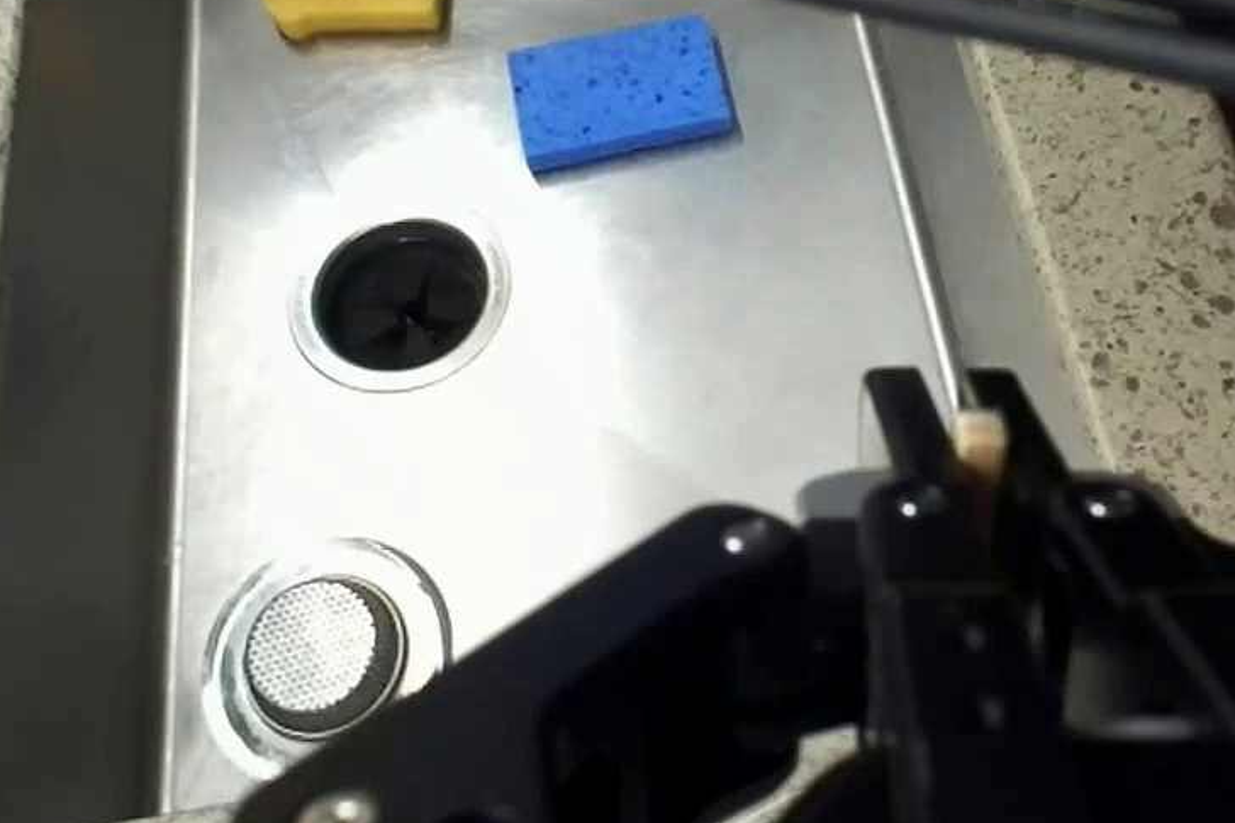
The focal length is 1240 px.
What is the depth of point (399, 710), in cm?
9.7
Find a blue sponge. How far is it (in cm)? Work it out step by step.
Location: (618, 89)
Edges: (515, 114), (721, 70)
Span in pixels = sqrt((721 - 515)^2 + (114 - 70)^2) = 211 px
Physical span ≈ 11.2 cm
Distance = focal length * physical span / span in pixels = 1240 * 11.2 / 211 = 65.8 cm
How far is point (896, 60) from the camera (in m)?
0.64
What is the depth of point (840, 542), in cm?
13.1
